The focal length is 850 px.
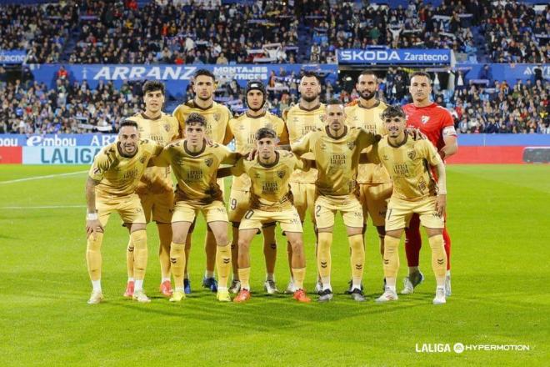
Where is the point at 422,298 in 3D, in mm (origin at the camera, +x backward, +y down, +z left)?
(-8992, 1214, -1558)

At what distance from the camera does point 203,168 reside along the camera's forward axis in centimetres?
902

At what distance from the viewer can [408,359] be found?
6.34 metres

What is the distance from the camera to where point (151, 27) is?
4509 centimetres

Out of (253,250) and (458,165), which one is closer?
(253,250)

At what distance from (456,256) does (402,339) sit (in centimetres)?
536

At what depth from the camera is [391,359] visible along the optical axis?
636cm

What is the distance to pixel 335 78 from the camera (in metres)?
41.6

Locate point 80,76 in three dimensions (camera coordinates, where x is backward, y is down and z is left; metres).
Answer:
(-42.22, -5.33, 9.68)

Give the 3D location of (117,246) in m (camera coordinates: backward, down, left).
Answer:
(-13.30, 0.99, 2.46)

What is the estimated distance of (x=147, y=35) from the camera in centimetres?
4497

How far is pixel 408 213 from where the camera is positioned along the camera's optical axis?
29.3 ft

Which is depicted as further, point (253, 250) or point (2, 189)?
point (2, 189)

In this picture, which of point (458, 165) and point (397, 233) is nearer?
point (397, 233)

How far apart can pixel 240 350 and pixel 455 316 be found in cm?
234

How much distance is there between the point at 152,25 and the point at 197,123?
123ft

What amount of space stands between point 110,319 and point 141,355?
145 centimetres

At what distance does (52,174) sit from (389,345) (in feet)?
81.4

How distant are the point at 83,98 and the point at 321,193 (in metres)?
33.4

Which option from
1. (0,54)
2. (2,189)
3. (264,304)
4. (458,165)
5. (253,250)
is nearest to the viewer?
(264,304)

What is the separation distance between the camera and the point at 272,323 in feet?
25.3

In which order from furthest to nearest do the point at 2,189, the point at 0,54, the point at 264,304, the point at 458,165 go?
the point at 0,54 > the point at 458,165 > the point at 2,189 > the point at 264,304

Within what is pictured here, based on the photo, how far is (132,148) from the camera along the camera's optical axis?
8.89 metres
